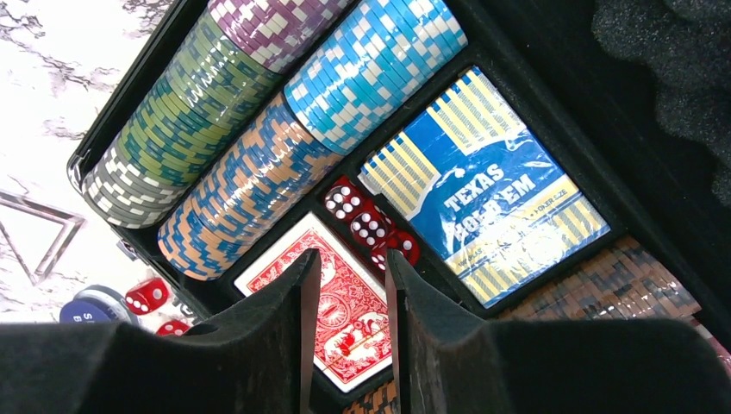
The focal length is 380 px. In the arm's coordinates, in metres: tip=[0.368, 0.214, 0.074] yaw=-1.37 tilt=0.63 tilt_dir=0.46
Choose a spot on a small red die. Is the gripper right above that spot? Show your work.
Small red die: at (343, 198)
Where the gripper would land: (368, 231)
Offset right in the image ≈ -0.011 m
Offset up in the image ≈ 0.016 m
Image right, in the arm's axes = (cos(yaw), sin(yaw)) = (cos(-1.37), sin(-1.37)) = (0.199, -0.980)
Image up, in the arm's axes = (-sin(yaw), cos(yaw)) = (0.980, 0.199)
Move = offset right × image right + offset up × image up = -0.011 × (0.199, -0.980) + 0.016 × (0.980, 0.199) = (0.013, 0.014) m
Target = tip + move = (0.368, 0.214) + (0.013, 0.014) = (0.381, 0.228) m
Length of the move = √(0.013² + 0.014²) = 0.019 m
Lined up (within 0.02 m)? 0.019 < 0.02, so yes
